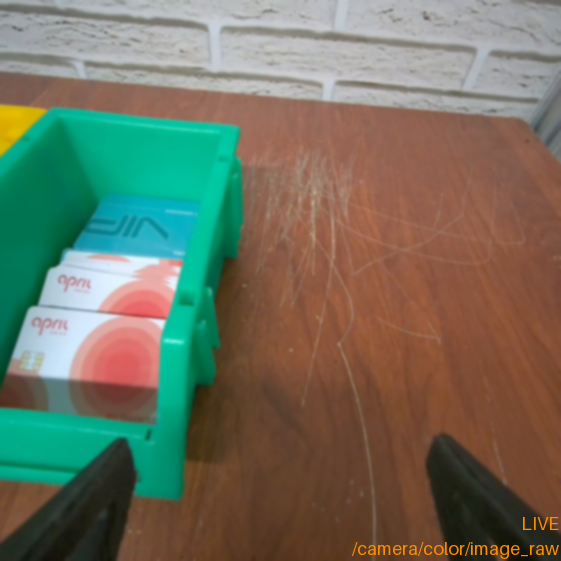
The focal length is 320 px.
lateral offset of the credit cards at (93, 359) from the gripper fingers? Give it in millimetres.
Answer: 97 mm left
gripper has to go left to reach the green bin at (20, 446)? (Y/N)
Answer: Y
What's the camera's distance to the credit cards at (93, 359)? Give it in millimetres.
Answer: 156 mm
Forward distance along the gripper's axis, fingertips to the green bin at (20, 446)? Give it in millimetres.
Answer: 13 mm
